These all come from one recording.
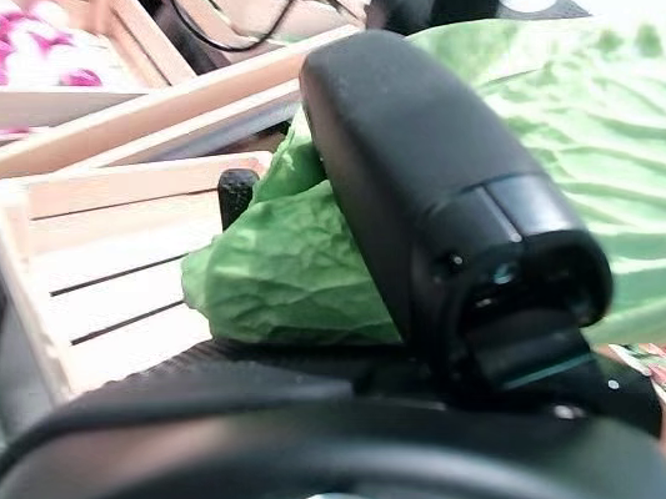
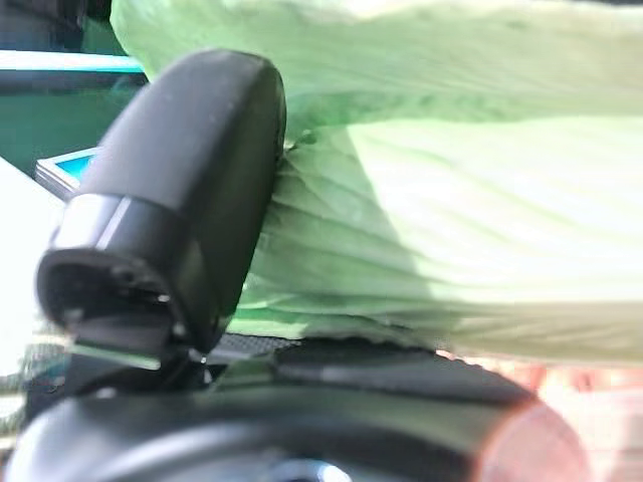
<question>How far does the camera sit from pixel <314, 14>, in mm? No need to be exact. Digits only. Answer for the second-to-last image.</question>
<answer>671</answer>
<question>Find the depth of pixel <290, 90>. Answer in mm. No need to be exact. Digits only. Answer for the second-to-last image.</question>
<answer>646</answer>
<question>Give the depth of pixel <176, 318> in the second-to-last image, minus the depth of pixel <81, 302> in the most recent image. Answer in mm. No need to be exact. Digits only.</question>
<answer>486</answer>
